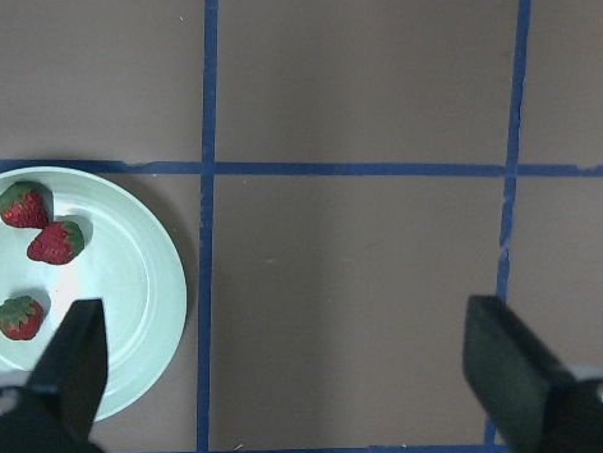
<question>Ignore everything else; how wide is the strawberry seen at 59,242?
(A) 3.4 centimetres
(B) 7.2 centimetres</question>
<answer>A</answer>
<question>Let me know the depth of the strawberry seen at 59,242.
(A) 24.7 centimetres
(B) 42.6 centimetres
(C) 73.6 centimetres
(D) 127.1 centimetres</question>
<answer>B</answer>
